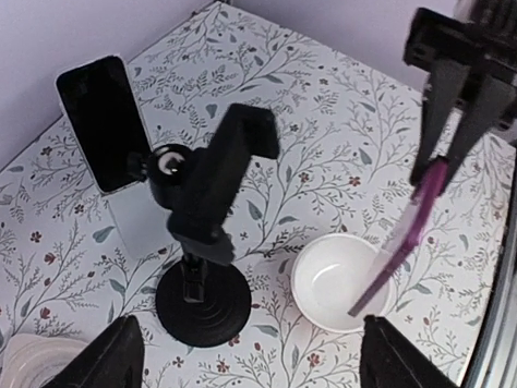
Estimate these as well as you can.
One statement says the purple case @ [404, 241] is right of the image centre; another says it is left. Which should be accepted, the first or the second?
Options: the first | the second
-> the first
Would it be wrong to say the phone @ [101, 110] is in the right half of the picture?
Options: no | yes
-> yes
